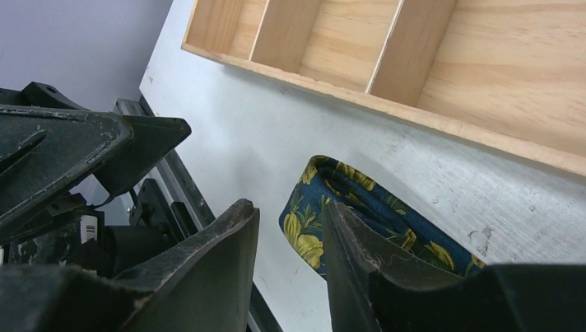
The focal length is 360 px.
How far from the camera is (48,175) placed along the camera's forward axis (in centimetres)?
15.7

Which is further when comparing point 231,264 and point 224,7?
point 224,7

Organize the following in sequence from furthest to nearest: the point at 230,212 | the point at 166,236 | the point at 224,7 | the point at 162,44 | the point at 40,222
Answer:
the point at 162,44, the point at 166,236, the point at 224,7, the point at 40,222, the point at 230,212

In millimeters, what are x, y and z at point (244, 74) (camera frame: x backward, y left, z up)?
(-341, 46, 87)

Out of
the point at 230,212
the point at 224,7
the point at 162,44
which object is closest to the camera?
the point at 230,212

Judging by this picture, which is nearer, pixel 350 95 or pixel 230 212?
pixel 230 212

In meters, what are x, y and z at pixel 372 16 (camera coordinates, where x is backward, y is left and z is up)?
(-0.239, -0.054, 0.101)

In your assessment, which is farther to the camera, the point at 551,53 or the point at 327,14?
the point at 327,14

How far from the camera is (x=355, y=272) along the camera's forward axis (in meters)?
0.078

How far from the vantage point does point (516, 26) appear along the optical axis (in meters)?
0.176

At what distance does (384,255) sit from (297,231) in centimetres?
11.5

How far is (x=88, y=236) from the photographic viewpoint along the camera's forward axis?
0.995ft

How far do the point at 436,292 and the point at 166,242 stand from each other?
0.364m

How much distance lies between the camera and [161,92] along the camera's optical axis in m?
0.468

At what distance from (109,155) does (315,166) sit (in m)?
0.106

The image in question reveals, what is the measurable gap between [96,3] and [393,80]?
45.6 centimetres

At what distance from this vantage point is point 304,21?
0.270m

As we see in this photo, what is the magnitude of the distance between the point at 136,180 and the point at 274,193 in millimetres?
104

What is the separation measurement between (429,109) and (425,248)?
0.077m

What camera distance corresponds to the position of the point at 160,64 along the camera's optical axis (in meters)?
0.480

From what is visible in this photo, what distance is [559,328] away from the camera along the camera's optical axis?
0.030m

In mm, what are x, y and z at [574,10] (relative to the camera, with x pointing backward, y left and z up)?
(-159, -129, 71)

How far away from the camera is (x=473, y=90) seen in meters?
0.186
